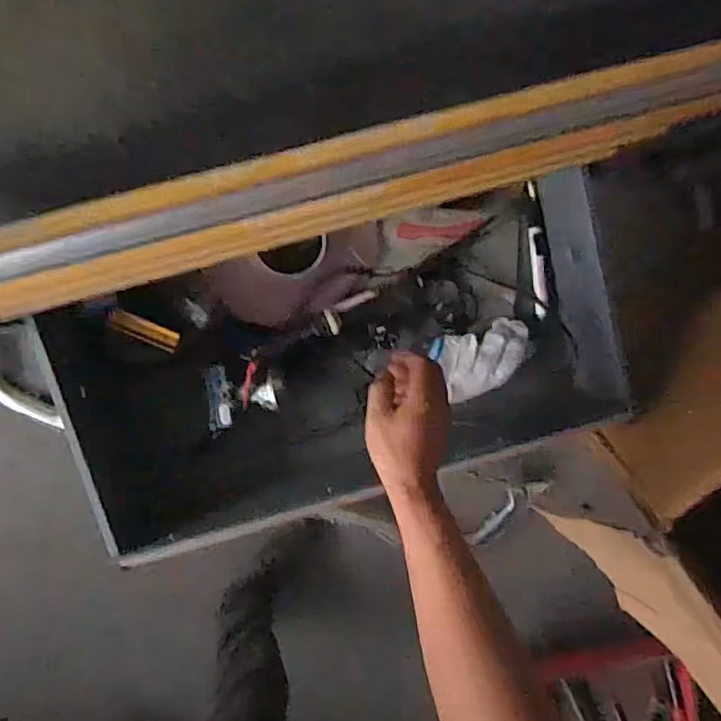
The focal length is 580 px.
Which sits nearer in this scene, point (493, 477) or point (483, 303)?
point (483, 303)

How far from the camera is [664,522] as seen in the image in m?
0.549

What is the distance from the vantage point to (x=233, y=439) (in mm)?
665

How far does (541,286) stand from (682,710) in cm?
106.0

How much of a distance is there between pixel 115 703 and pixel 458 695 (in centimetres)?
98.2

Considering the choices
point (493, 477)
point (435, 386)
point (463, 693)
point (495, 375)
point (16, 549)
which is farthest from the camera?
point (16, 549)

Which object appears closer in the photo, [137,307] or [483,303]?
[137,307]

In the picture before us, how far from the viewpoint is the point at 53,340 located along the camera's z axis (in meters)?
0.568

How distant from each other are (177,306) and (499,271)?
37.7 centimetres

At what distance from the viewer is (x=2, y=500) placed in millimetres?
1343

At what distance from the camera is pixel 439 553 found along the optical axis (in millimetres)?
483

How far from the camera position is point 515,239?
0.694 m

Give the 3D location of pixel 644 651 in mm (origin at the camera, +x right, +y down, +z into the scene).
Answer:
(599, 615, 1229)

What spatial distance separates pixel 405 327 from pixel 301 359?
12.7 cm

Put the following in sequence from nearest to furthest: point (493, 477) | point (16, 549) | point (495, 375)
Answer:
point (495, 375) < point (493, 477) < point (16, 549)

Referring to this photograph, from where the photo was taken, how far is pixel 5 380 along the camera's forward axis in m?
1.062

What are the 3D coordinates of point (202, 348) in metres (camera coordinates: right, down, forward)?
(-0.178, -0.014, 0.654)

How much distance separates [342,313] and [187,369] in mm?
185

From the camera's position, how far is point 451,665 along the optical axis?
0.451 m

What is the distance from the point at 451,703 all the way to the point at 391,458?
0.627 feet

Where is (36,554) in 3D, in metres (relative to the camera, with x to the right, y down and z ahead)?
(-0.763, 0.457, 1.370)

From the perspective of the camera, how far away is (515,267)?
699 mm
